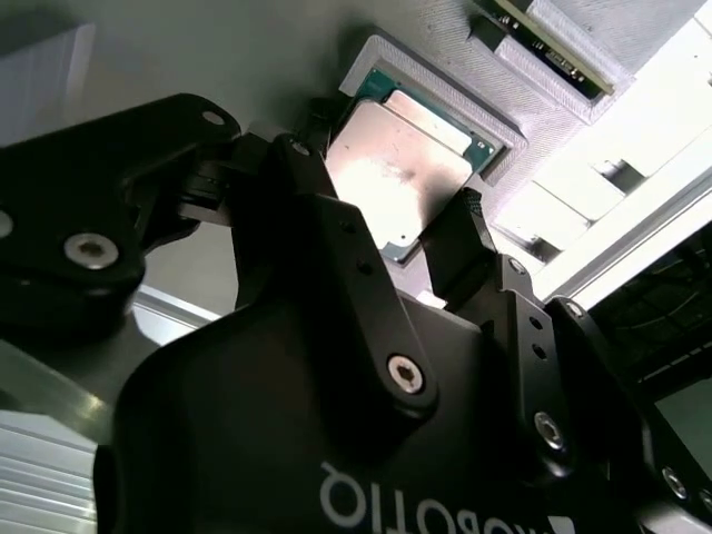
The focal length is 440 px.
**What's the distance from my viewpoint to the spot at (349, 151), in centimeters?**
~13.3 cm

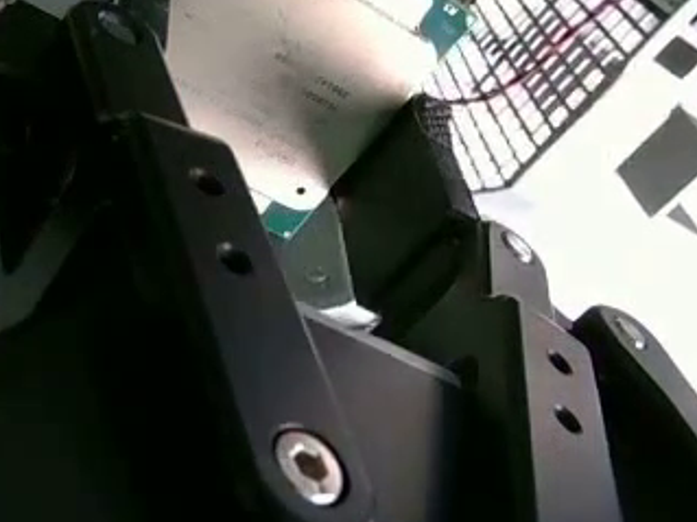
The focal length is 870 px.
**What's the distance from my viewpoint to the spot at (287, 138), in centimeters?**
~15.4 cm

